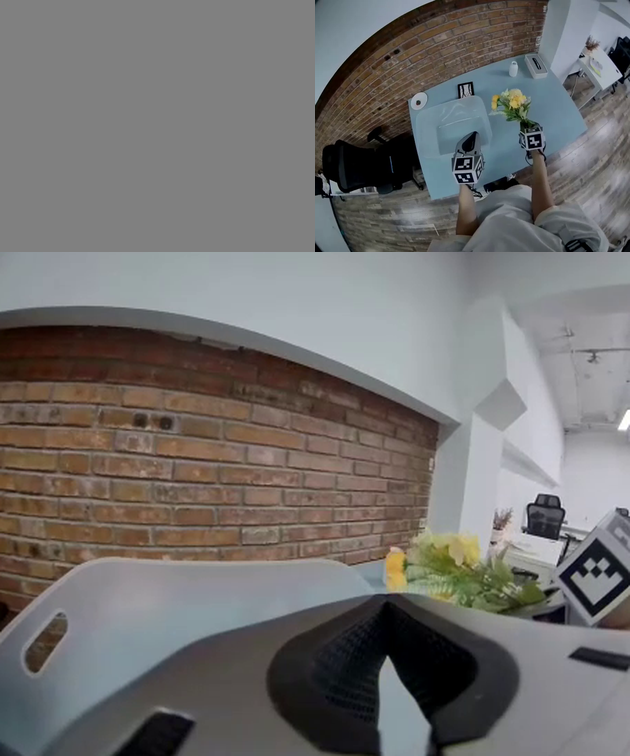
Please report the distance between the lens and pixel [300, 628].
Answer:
3.1 inches
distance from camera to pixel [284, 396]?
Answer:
23.2 inches
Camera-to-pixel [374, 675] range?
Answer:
3.4 inches
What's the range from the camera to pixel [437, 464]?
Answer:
34.4 inches
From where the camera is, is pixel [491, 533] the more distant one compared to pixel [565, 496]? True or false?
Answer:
False
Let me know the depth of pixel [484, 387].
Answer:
24.1 inches
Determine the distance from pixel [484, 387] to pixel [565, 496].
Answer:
149.5 inches
